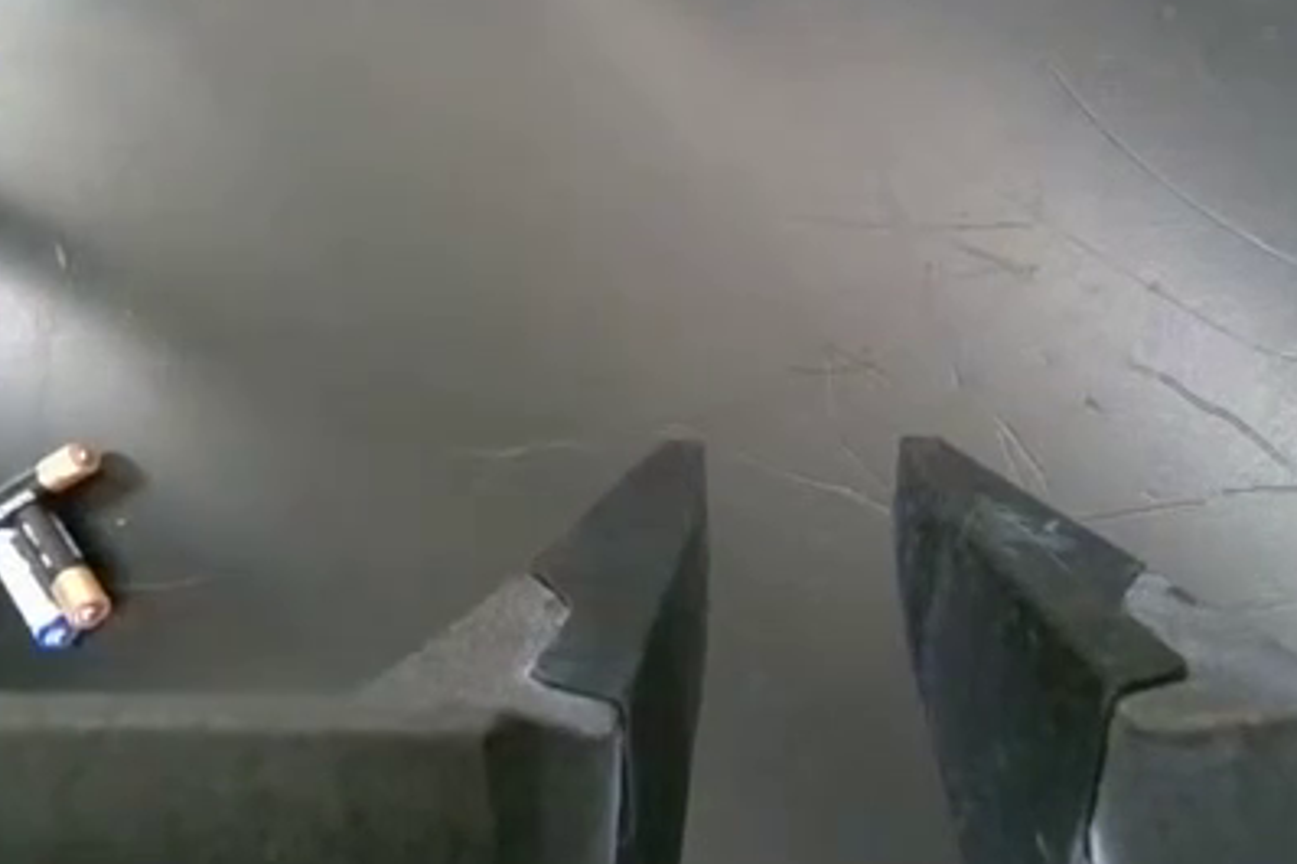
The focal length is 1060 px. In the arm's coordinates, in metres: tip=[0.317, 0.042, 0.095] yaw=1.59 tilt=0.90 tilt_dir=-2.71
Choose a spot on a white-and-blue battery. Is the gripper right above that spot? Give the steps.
White-and-blue battery: pixel (4, 546)
Where the gripper would land: (998, 621)
Error right in the picture ~ -0.258 m
Error up in the picture ~ 0.035 m
Picture right, in the arm's axes = (cos(yaw), sin(yaw)) = (cos(1.59), sin(1.59)) = (-0.019, 1.000)
Picture up, in the arm's axes = (-sin(yaw), cos(yaw)) = (-1.000, -0.019)
Move = error right * picture right + error up * picture up = -0.258 * (-0.019, 1.000) + 0.035 * (-1.000, -0.019) = (-0.030, -0.259) m
Target = tip + move = (0.317, 0.042) + (-0.030, -0.259) = (0.287, -0.217) m
Distance to move = sqrt((-0.030)**2 + (-0.259)**2) = 0.261 m
Lined up (within 0.02 m)? 0.261 >= 0.02, so no
